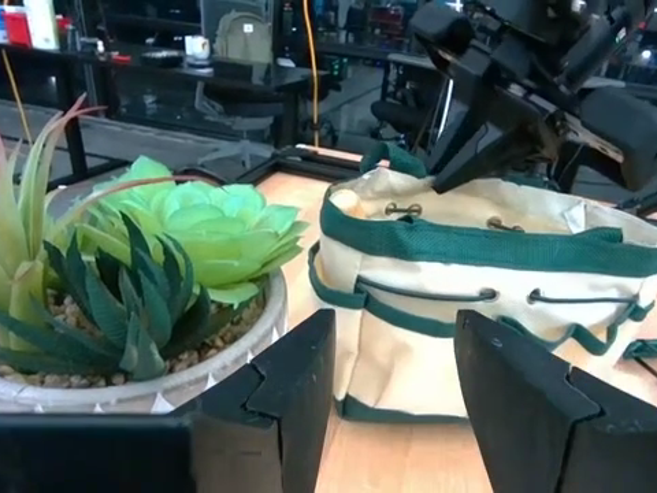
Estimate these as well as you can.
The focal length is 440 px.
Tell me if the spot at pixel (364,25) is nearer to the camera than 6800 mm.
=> yes
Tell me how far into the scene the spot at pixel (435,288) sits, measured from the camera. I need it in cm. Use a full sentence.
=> The camera sees the spot at pixel (435,288) at a depth of 20.5 cm.
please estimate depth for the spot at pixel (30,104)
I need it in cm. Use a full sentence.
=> Relative to the camera, the spot at pixel (30,104) sits at a depth of 326.4 cm.
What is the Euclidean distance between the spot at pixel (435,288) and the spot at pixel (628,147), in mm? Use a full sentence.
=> Measured point to point, the spot at pixel (435,288) and the spot at pixel (628,147) are 130 mm apart.
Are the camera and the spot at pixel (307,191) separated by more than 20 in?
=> yes
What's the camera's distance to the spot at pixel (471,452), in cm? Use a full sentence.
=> Looking through the camera, the spot at pixel (471,452) is about 28.0 cm away.
